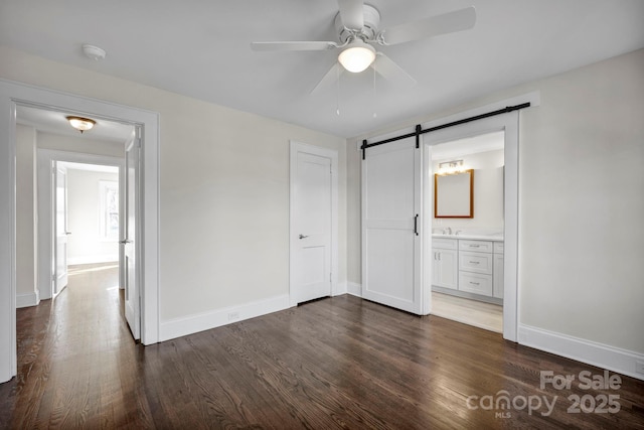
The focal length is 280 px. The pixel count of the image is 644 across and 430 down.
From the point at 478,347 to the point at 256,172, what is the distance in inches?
121

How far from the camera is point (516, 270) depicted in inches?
108

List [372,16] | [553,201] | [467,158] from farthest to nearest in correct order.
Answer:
[467,158], [553,201], [372,16]

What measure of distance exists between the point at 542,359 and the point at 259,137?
12.2ft

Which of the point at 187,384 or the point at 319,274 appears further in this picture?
the point at 319,274

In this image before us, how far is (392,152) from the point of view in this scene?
3852mm

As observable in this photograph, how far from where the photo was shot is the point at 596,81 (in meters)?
2.34

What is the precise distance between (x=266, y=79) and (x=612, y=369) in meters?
3.81

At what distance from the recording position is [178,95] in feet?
9.57

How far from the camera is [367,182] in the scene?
4.20m

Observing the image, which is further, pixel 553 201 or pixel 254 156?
pixel 254 156

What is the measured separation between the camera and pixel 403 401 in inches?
74.2

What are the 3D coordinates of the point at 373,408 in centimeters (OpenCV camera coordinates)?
(34, 126, 182)

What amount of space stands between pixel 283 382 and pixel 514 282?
2.38m

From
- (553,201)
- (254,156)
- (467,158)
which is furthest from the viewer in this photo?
(467,158)

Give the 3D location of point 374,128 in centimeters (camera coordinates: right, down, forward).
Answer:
(77, -126, 405)

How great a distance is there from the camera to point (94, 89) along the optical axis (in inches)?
96.3

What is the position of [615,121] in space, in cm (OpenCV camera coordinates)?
(239, -76, 226)

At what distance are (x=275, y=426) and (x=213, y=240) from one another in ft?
6.63

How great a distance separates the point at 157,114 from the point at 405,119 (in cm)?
289

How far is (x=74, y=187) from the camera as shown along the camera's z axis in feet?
23.8

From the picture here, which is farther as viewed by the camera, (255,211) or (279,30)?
(255,211)

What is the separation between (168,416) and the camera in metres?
1.75
